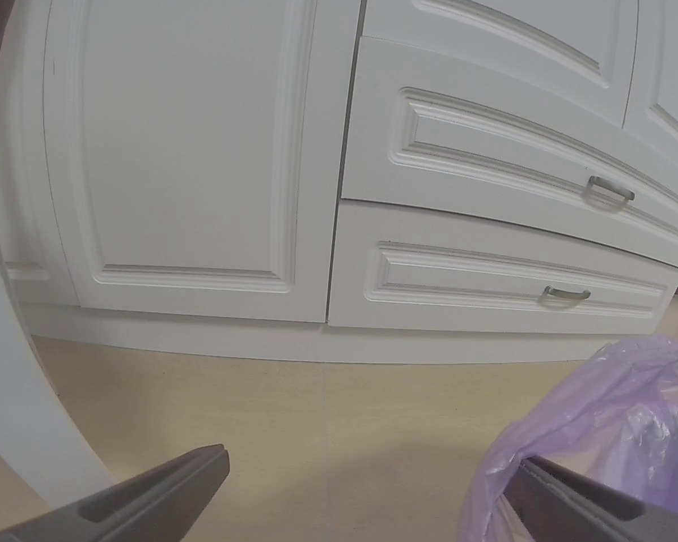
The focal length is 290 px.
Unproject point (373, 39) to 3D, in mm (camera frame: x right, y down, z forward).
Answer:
(33, -248, 271)

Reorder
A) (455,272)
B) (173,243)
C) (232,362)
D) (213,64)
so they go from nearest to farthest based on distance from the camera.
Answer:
1. (213,64)
2. (173,243)
3. (455,272)
4. (232,362)

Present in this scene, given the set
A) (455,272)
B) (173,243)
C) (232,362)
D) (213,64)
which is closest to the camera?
(213,64)

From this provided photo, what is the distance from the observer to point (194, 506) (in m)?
0.065

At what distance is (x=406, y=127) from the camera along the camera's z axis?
0.311 m

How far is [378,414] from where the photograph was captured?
1.228 feet

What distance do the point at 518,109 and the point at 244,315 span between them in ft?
1.474

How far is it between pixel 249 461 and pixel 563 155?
0.558 meters

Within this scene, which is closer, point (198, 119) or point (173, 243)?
point (198, 119)

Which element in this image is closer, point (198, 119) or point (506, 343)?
point (198, 119)

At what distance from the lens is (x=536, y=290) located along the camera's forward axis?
0.412m

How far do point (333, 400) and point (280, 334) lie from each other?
0.126m

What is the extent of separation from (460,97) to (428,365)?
0.405 m

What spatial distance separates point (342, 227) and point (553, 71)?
13.47 inches

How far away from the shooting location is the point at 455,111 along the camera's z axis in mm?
303

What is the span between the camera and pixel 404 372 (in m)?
0.454

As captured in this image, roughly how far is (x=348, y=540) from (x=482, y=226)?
0.403 m

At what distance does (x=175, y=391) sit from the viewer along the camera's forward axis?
1.226 feet

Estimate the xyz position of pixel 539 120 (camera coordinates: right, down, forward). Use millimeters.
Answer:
(245, -197, 303)

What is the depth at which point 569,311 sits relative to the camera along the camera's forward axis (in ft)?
1.432

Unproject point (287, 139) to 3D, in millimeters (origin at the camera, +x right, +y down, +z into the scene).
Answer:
(-58, -147, 315)

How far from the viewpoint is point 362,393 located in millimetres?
408

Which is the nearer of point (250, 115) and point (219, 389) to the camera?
point (250, 115)
